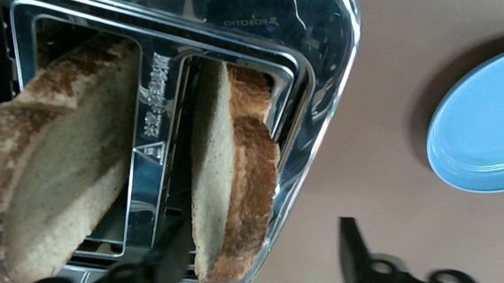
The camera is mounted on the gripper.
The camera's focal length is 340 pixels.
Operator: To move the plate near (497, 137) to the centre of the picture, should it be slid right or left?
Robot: left
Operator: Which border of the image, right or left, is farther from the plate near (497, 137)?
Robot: left
